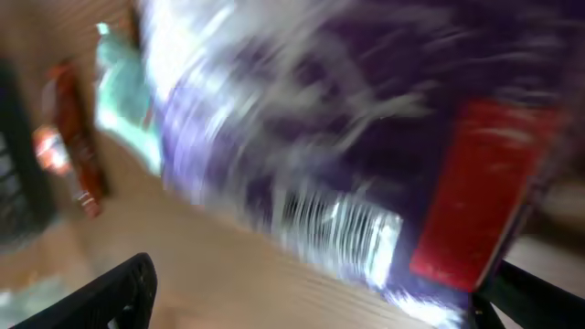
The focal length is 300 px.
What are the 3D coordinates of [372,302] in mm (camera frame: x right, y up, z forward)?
(41, -69, 145)

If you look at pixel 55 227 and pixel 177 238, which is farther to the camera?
pixel 55 227

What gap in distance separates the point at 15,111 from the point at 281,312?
0.589 meters

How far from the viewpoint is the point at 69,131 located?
30.8 centimetres

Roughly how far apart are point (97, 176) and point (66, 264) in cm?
53.4

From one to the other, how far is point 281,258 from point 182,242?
12.3 centimetres

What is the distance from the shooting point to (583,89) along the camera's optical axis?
0.078 meters

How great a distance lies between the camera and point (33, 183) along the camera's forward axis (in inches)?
20.91

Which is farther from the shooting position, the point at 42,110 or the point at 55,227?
the point at 55,227

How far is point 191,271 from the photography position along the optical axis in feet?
0.880

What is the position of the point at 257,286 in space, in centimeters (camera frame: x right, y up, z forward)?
(-2.3, -8.6, 20.6)

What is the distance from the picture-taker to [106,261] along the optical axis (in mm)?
453

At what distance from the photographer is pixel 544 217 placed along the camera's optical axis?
92mm

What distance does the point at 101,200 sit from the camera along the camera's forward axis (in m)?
0.331

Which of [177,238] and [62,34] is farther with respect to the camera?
[62,34]

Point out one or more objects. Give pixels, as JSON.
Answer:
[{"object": "white barcode", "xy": [338, 229]}, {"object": "purple packet", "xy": [302, 120]}]

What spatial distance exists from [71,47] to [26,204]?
38.1 centimetres

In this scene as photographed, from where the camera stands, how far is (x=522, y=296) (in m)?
0.063
